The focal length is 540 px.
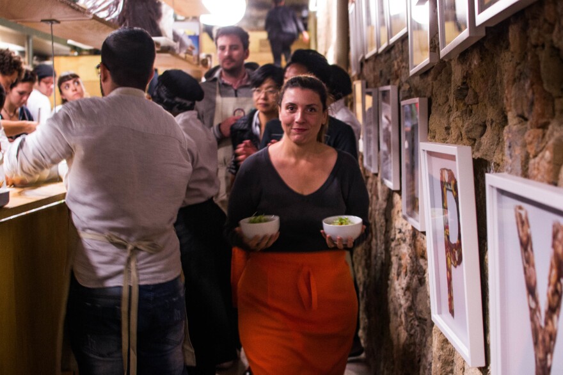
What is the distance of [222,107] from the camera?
4246mm

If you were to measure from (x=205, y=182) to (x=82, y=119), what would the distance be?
1.20m

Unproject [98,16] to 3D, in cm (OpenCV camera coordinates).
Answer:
(-94, -88, 280)

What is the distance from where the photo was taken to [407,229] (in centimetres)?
258

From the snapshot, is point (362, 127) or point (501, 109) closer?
point (501, 109)

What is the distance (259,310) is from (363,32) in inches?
88.0

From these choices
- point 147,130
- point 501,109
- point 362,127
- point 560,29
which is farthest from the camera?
point 362,127

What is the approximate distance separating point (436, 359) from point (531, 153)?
1058 millimetres

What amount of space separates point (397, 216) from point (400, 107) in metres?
0.60

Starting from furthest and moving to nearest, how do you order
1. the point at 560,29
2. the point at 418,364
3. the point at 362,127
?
1. the point at 362,127
2. the point at 418,364
3. the point at 560,29

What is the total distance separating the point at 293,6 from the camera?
11297mm

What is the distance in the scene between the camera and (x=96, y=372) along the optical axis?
1909 mm

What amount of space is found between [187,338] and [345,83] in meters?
1.93

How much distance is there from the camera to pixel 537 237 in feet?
3.14

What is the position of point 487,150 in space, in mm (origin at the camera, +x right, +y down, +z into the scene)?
(522, -93, 1381)

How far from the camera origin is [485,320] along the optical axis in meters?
1.43

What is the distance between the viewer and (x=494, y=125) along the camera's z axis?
134cm

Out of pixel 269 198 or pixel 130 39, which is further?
pixel 269 198

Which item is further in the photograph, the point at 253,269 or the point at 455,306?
the point at 253,269

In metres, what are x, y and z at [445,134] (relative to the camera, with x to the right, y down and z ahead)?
(0.54, -0.18, 1.80)

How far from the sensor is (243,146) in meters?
3.61

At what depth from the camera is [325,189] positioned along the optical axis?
7.88 feet

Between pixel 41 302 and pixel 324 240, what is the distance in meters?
1.22
